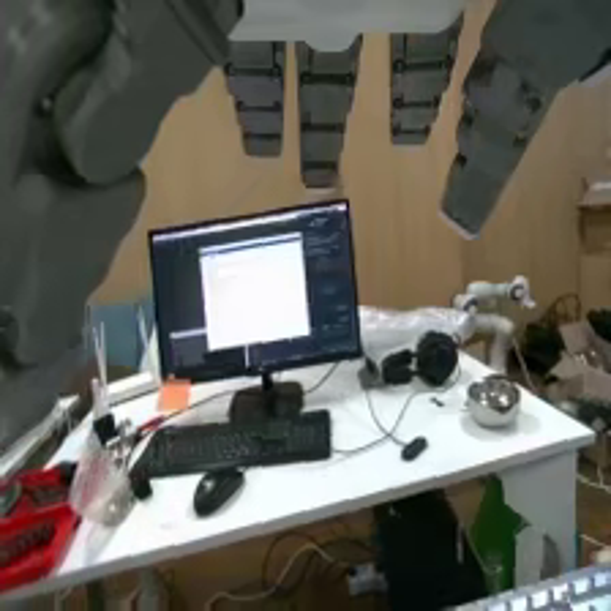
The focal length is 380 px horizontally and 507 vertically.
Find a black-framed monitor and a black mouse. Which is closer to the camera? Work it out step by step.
Black-framed monitor: at (260, 293), depth ≈ 101.0 cm
Black mouse: at (219, 492), depth ≈ 69.9 cm
Comparison: 69.9 < 101.0
Closer: black mouse
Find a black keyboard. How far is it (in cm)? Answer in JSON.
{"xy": [238, 443], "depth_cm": 85.7}
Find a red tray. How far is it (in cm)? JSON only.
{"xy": [42, 538], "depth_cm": 64.0}
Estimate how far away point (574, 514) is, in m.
0.789
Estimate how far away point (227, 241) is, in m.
1.008
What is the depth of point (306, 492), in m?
0.706
